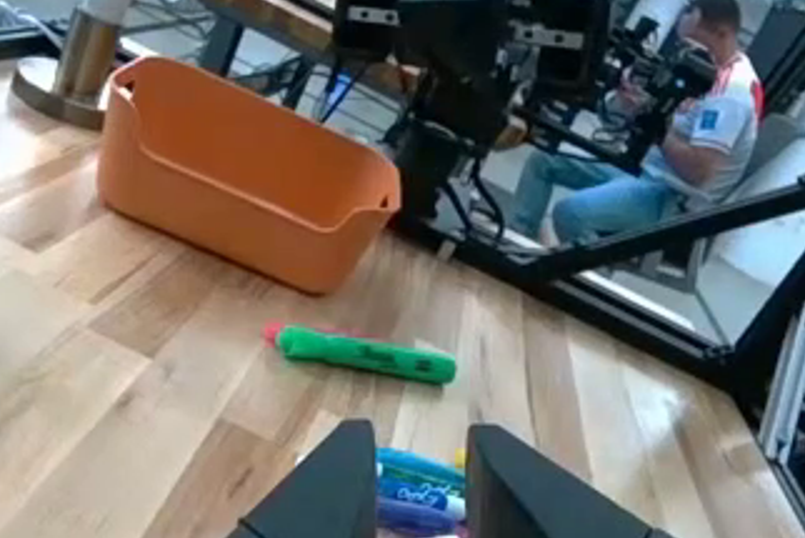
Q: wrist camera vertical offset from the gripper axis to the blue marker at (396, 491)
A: Down 156 mm
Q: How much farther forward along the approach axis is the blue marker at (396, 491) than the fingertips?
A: 248 mm
